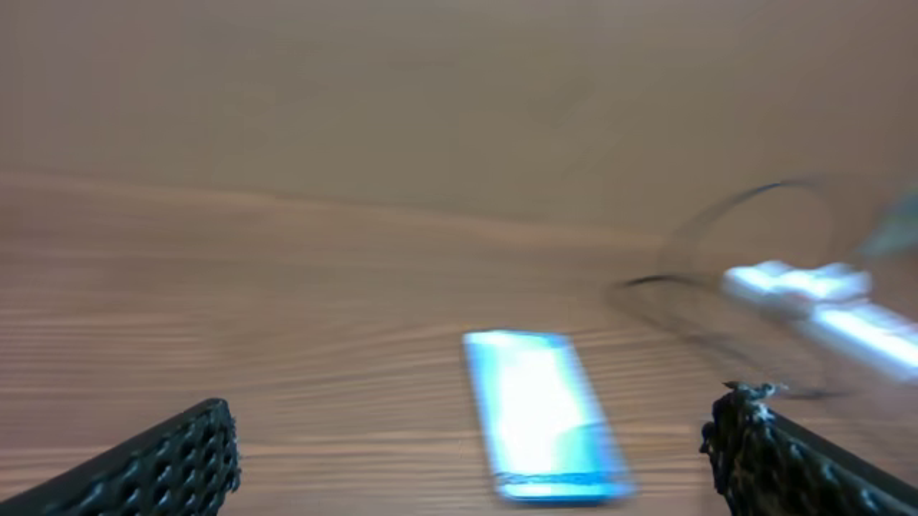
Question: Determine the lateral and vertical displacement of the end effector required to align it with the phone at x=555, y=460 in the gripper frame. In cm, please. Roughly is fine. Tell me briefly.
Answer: Move 6 centimeters to the right and 18 centimeters down.

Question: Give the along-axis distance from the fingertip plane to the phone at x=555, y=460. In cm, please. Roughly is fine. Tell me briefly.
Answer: Close to 14 centimeters.

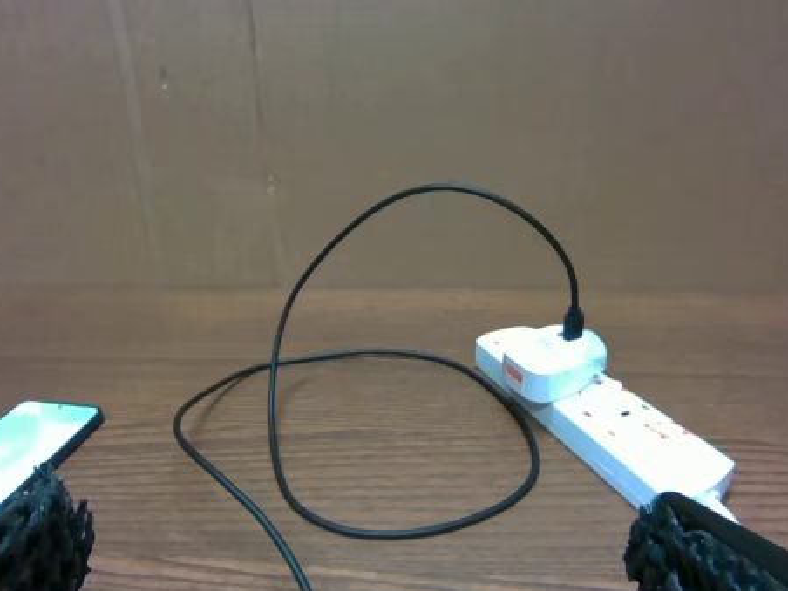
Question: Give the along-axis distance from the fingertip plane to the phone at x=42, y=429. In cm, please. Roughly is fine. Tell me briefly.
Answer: Close to 26 centimeters.

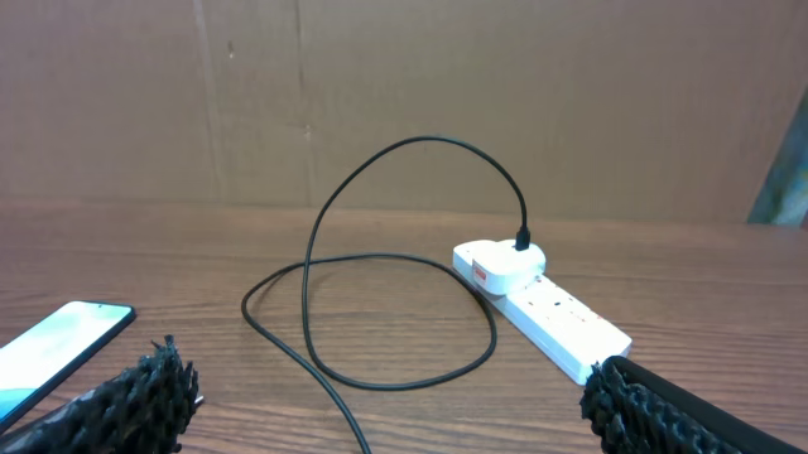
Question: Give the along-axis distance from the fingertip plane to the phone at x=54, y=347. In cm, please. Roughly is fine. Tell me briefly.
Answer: Close to 20 centimeters.

